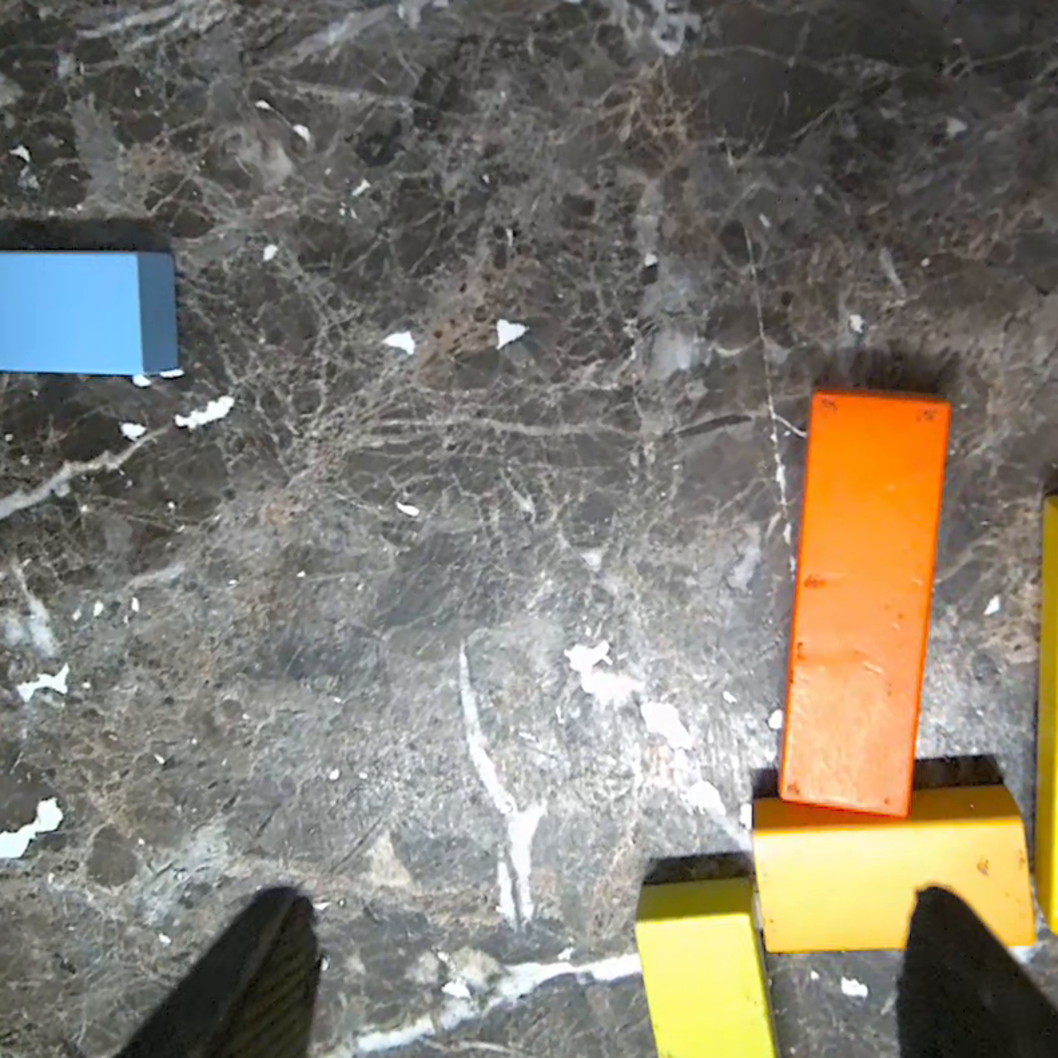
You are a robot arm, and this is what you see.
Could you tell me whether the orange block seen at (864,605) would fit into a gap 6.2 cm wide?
yes
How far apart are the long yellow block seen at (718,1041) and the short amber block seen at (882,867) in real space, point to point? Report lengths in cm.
5.9 cm
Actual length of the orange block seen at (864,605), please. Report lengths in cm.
8.9 cm
